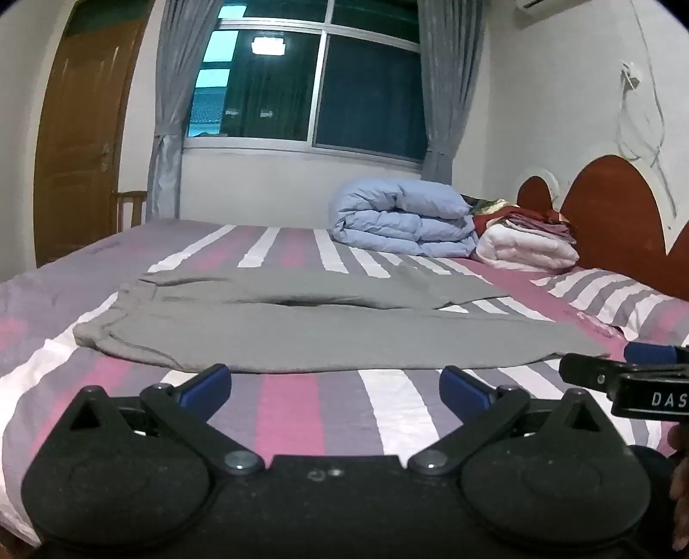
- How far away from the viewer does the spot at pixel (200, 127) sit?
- Approximately 1702 mm.
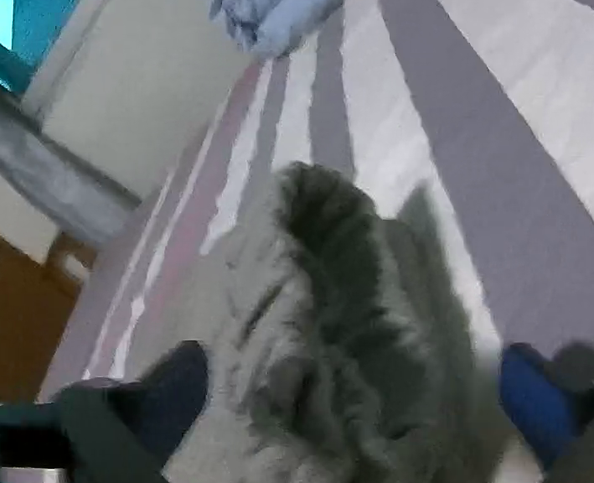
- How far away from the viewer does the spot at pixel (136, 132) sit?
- Approximately 1851 mm.
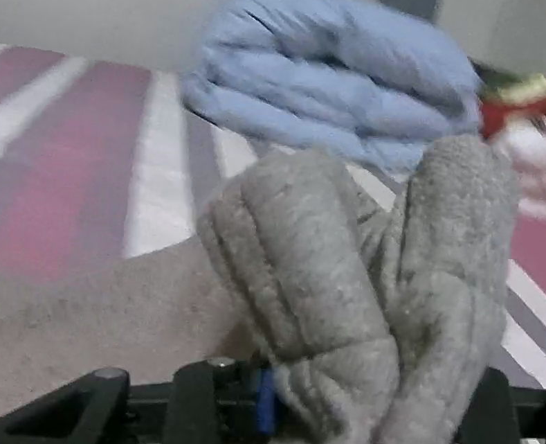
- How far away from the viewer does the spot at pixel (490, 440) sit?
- Approximately 70 mm.
